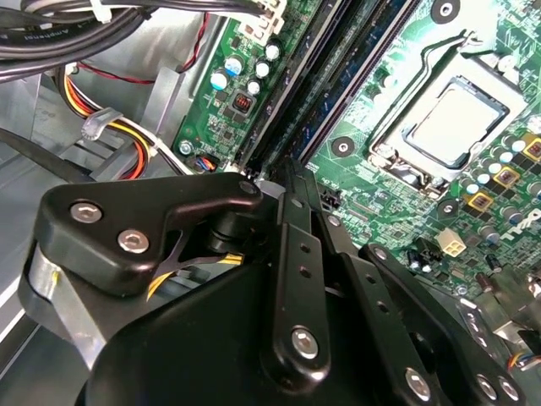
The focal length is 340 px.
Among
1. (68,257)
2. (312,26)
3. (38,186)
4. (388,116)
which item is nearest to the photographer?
(68,257)

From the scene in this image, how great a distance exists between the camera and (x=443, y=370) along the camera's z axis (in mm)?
88

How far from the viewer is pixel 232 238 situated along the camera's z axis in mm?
113

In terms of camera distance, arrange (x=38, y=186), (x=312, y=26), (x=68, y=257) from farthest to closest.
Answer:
(x=312, y=26) > (x=38, y=186) > (x=68, y=257)

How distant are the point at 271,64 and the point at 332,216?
2.91 inches

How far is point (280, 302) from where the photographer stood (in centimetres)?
7.1

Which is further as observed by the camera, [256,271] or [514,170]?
[514,170]

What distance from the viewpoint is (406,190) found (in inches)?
7.55

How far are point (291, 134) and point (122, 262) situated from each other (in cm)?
12.3

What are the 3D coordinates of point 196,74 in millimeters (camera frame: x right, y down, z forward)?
(-37, -64, 172)

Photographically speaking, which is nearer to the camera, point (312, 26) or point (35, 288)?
point (35, 288)

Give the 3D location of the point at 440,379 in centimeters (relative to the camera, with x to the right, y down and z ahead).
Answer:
(4.5, 4.7, 8.8)

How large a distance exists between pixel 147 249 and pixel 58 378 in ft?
0.48

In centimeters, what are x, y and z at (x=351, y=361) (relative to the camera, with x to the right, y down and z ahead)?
(1.8, 3.6, 7.3)

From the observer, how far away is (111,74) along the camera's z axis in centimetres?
17.7

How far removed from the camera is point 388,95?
0.16 metres

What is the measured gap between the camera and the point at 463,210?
0.644 feet

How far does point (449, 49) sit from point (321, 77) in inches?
2.29

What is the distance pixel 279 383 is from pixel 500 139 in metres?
0.17

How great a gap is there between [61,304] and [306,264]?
0.06 metres

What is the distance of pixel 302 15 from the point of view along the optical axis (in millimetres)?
146

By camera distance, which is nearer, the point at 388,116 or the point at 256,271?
the point at 256,271

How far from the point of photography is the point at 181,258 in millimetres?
104
